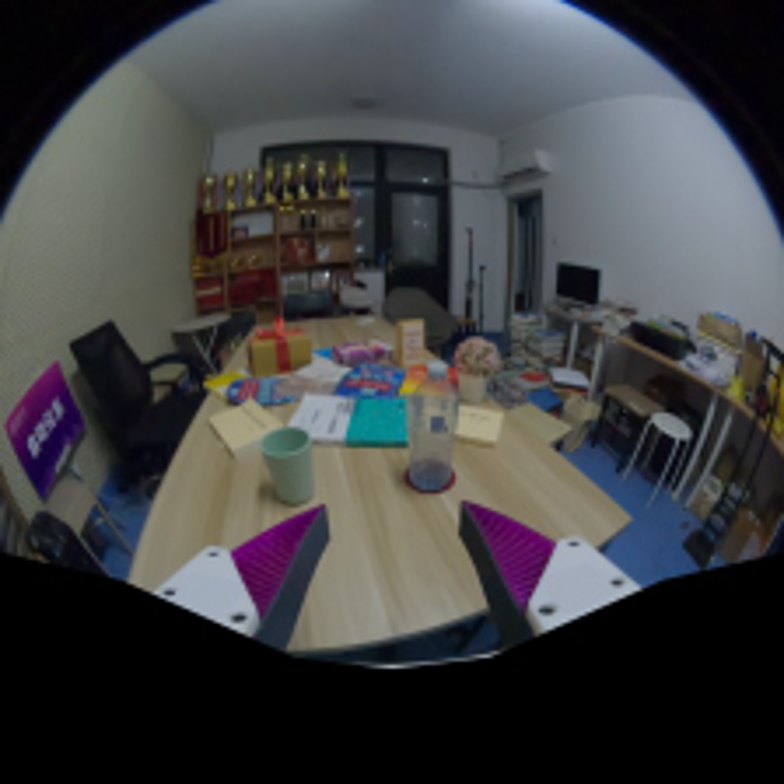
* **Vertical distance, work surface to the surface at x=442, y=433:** 115 mm.
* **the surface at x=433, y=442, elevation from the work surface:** 99 mm.
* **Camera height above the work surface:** 357 mm.
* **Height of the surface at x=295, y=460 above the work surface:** 87 mm.
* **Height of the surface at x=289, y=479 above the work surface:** 55 mm.
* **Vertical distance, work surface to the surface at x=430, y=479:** 29 mm.
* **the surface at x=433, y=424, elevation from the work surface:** 130 mm.
